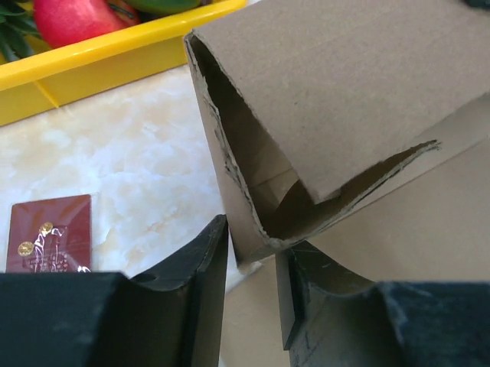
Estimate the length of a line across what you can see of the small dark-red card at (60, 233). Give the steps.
Real size ≈ 6.0 cm
Opposite edges: (9, 233), (90, 233)
Apparent size = 90 − 9 = 81 px
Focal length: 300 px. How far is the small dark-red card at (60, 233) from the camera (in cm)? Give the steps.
Distance = focal length × real size / apparent size = 300 × 6.0 / 81 = 22.2 cm
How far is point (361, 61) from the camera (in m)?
0.075
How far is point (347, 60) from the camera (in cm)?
7.6
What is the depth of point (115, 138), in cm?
26.4
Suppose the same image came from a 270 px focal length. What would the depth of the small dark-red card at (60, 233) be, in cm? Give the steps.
Distance = focal length × real size / apparent size = 270 × 6.0 / 81 = 20.0 cm
